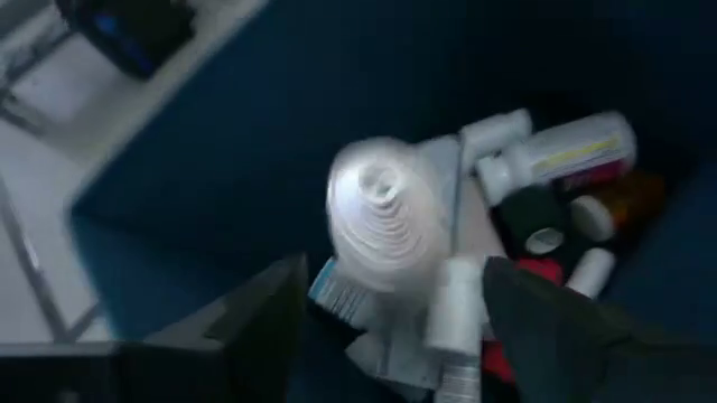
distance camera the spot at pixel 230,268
277 mm.
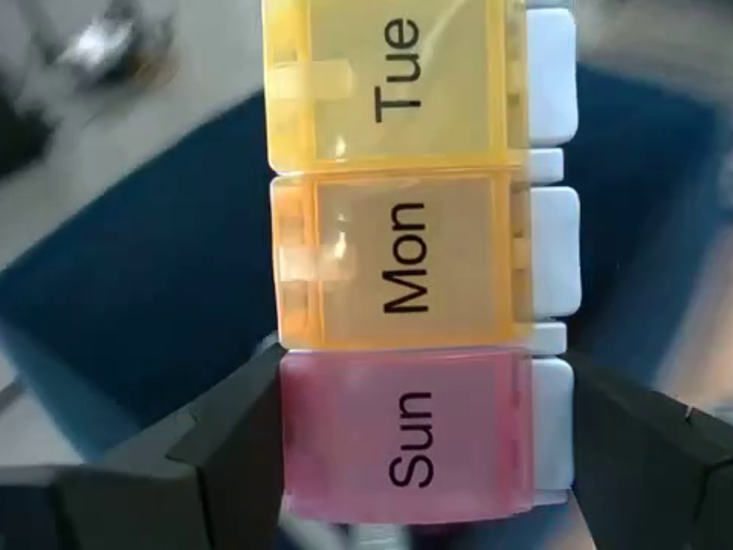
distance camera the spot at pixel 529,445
86 mm.
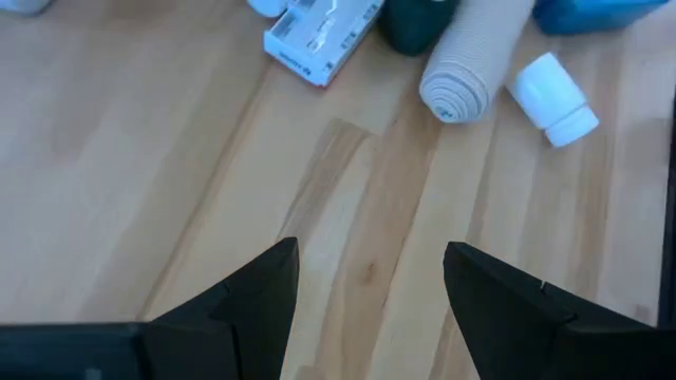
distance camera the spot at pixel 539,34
323 mm.
